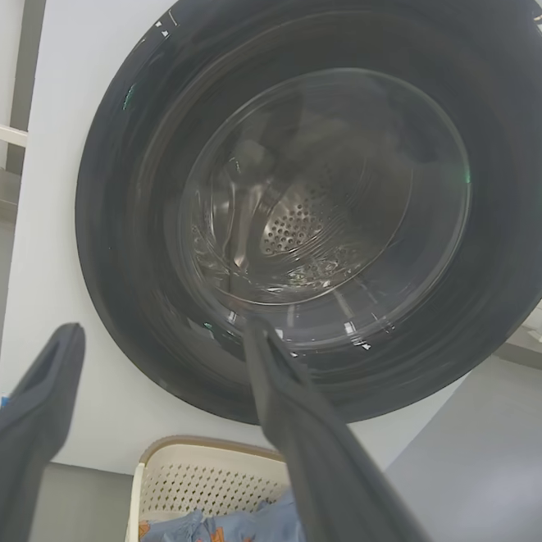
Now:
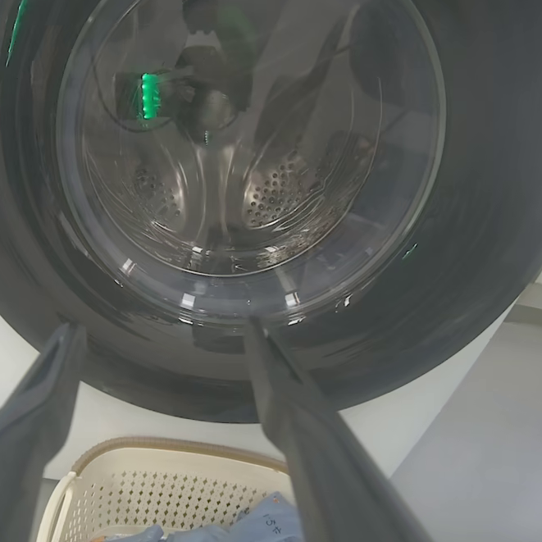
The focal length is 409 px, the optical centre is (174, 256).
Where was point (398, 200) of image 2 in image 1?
[430, 259]
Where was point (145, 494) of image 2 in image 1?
[184, 485]
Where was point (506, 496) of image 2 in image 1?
[461, 495]
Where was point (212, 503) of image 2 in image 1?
[238, 493]
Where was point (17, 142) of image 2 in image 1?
[152, 189]
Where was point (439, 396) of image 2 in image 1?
[431, 409]
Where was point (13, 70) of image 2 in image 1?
[166, 136]
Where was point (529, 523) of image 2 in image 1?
[479, 518]
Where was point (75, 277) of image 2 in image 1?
[170, 299]
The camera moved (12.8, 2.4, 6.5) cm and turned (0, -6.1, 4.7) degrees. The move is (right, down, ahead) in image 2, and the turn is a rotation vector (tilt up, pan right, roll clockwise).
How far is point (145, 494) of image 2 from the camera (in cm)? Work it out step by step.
In image 1: (184, 485)
Lens distortion: small
Without the rotation = (184, 485) rotated by (0, 6.1, -4.7) degrees = (247, 484)
Parallax in x = 247 - 145 = 102 px
Pixels from centre = 247 - 174 = 73 px
Depth = (focal length × move right - pixels from centre × move ahead) / parallax = (409 × 12.8 - 73 × 6.5) / 102 = (5235.2 - 474.5) / 102 = 4760.7 / 102 = 46.7 cm
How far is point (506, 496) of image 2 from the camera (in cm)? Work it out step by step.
In image 1: (461, 495)
Lens distortion: too large to triangulate
Depth by eye ≈ 61.9 cm
